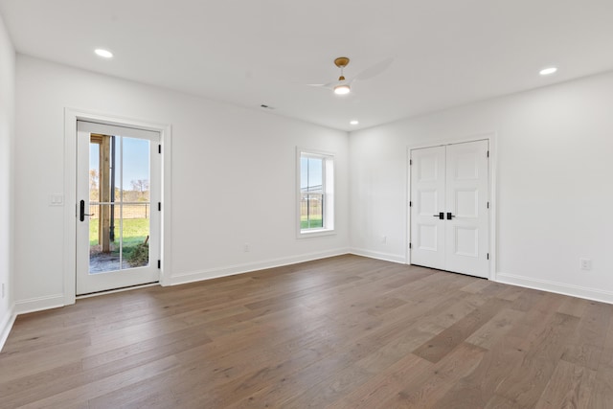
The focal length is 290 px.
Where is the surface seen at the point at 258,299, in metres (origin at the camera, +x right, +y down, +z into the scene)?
(-0.57, 1.12, 3.43)

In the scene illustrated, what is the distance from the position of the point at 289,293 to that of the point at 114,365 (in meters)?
1.96

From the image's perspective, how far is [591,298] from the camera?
11.3 ft

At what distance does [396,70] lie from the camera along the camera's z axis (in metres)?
3.34

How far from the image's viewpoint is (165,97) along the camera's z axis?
3916 millimetres

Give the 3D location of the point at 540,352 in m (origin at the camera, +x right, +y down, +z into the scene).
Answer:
(1.82, 1.16, 2.26)

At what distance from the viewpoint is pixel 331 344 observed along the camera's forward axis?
2.38m

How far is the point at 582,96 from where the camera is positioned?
3.53m

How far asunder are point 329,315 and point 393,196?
10.5 ft

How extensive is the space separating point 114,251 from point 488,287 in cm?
490

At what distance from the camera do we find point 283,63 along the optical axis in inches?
126

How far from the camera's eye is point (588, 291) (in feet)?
11.4

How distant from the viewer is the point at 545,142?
3.79m

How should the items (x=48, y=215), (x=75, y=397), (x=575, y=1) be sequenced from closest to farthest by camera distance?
1. (x=75, y=397)
2. (x=575, y=1)
3. (x=48, y=215)

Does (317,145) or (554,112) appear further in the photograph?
(317,145)

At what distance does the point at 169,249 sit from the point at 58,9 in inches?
107

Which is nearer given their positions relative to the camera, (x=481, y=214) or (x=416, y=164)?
(x=481, y=214)

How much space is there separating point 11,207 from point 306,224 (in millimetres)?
4153

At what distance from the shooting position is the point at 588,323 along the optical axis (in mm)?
2791

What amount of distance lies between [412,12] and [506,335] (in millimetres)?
2846

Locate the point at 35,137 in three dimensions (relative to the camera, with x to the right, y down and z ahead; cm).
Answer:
(-286, -71, 306)

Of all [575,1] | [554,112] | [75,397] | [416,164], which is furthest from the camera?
[416,164]

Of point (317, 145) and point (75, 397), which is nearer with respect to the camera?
point (75, 397)
